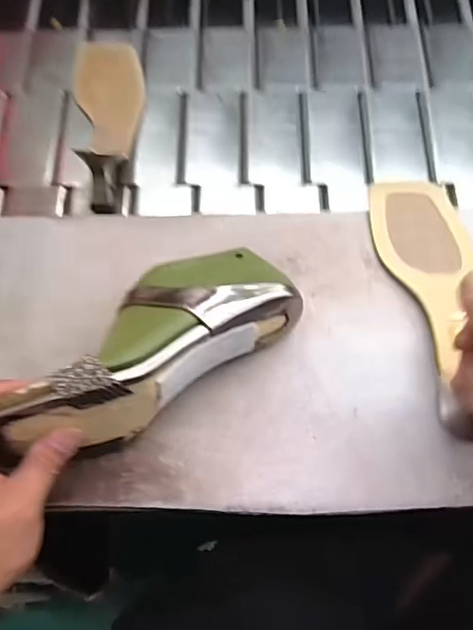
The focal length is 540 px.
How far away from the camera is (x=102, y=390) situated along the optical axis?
1.040ft

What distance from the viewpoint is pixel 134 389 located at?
32.6cm

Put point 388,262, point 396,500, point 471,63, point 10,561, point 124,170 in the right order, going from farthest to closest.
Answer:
point 471,63 > point 124,170 > point 388,262 > point 396,500 > point 10,561

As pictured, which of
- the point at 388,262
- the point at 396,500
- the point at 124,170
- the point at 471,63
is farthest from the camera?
the point at 471,63

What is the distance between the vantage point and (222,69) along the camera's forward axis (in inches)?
25.01

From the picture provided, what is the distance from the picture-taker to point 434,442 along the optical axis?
38.4 cm

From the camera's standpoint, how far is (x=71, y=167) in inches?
22.56

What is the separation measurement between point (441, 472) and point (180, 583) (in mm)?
262

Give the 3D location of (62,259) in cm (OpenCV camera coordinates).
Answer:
(-14.9, -4.4, 46.1)

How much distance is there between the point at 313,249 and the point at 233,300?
12.4cm

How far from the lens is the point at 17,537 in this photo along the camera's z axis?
298 millimetres

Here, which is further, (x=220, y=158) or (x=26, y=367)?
(x=220, y=158)

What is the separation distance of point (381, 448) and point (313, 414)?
54 millimetres

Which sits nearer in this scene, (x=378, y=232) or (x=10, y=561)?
(x=10, y=561)

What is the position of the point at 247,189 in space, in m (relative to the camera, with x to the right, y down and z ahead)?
(0.011, -0.122, 0.560)

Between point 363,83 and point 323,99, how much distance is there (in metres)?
0.053

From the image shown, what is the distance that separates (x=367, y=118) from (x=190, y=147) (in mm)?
190

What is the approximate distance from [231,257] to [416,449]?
7.88 inches

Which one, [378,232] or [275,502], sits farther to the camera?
[378,232]

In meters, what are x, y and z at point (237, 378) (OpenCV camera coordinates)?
(0.001, 0.051, 0.411)

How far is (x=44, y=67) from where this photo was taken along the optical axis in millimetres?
639

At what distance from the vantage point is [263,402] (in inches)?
15.90

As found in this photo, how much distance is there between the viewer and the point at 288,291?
1.315 ft
